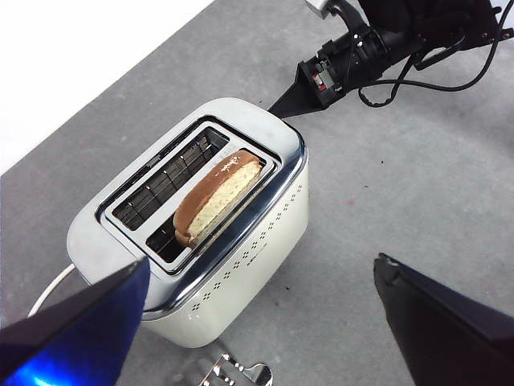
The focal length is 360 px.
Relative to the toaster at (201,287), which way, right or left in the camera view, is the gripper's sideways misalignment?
right
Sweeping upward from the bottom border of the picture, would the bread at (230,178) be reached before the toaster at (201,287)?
no
